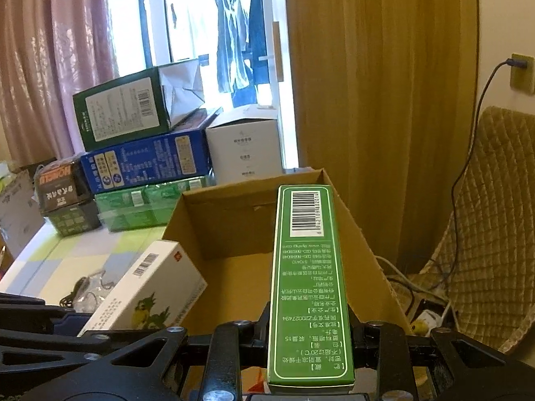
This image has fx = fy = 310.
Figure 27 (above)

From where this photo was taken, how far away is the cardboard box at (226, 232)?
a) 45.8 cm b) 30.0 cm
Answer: a
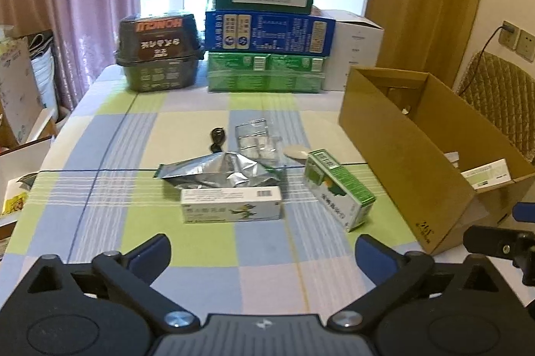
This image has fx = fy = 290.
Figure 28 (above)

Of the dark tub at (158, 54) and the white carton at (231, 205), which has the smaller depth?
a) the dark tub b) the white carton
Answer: b
